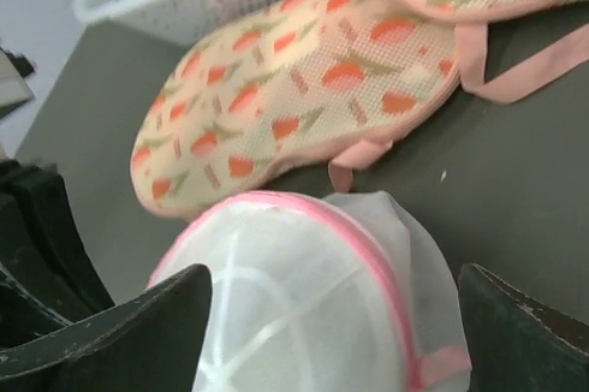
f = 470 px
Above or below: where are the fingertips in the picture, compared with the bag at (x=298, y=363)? above
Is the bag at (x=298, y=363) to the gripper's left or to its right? left
